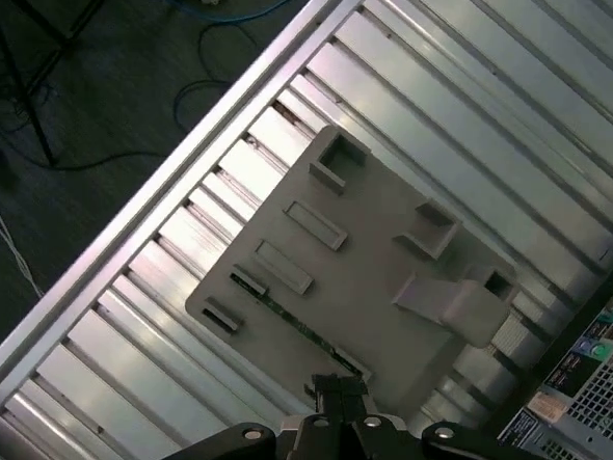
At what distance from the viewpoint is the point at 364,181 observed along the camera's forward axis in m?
0.362

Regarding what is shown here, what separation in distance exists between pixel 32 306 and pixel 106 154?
48.1 cm

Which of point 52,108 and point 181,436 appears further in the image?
point 52,108

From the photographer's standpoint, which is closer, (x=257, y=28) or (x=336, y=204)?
(x=336, y=204)

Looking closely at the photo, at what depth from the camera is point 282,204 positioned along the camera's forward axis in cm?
35.8

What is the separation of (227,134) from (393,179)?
0.500ft

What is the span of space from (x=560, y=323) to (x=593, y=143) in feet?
0.553

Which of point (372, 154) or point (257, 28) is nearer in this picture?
point (372, 154)

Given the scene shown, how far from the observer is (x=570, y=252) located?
0.371m

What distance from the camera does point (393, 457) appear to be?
0.093 m

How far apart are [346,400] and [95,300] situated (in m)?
0.302

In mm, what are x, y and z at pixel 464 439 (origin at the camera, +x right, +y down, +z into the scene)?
(41, 54, 104)

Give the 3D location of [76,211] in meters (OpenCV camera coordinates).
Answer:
(-0.657, -0.053, 1.179)

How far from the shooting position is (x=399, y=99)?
37.5 cm

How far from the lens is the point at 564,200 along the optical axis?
1.216 ft

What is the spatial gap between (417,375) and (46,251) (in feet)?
3.848

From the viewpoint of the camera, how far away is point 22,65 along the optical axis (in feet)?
3.911

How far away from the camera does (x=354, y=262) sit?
0.357m

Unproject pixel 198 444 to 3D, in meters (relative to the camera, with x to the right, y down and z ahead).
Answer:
(-0.026, 0.053, 0.100)

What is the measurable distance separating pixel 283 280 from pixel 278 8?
112.3 centimetres

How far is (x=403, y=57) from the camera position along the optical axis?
1.234 ft
